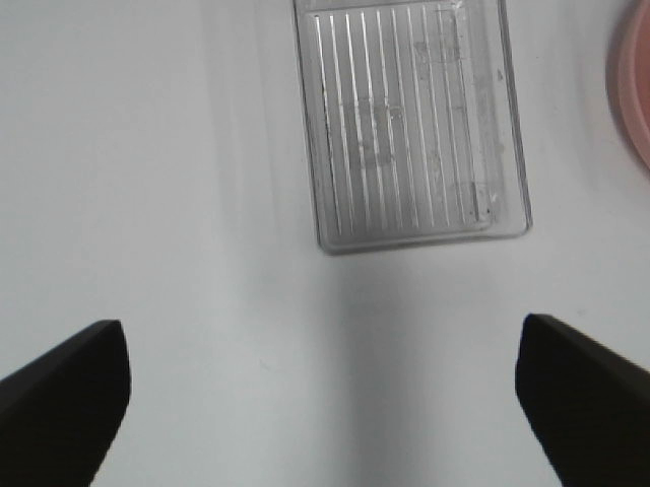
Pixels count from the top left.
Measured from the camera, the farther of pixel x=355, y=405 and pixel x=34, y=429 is pixel x=355, y=405.
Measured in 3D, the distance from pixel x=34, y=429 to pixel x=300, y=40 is 12.8 inches.
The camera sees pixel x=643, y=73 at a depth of 14.1 inches.
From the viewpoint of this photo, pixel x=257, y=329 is 13.7 inches away.
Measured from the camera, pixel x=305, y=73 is 14.2 inches away.
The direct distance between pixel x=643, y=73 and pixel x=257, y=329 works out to 12.9 inches.
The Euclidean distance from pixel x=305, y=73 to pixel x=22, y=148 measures 8.0 inches.
